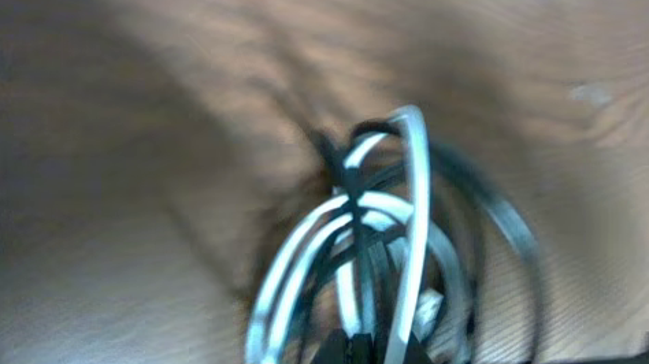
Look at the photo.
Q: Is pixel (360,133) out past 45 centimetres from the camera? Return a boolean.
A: false
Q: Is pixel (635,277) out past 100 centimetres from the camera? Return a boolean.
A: false
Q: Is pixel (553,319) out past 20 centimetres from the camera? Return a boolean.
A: true
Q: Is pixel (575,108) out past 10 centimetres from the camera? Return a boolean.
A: true
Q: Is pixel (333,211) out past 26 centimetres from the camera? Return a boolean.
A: false
